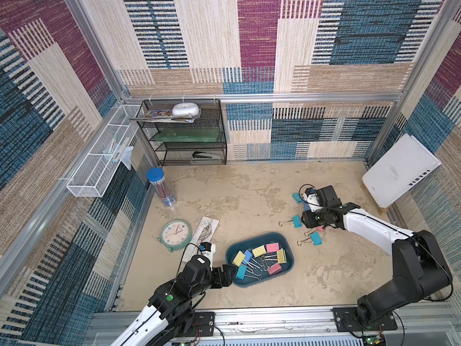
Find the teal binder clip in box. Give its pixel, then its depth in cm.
(242, 269), 84.5 cm
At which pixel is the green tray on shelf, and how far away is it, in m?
(188, 135), 0.985 m
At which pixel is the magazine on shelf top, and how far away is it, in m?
(188, 114), 0.807 m
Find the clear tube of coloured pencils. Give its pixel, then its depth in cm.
(155, 176), 92.9 cm
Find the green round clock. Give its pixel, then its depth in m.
(176, 234), 0.936 m
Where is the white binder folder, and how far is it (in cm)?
(397, 170), 90.8 cm
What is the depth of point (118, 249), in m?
0.918
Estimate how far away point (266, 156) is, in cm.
124.9
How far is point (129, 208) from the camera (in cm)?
100.4
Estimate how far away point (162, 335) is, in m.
0.596
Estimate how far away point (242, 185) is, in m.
1.134
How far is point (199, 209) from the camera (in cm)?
104.4
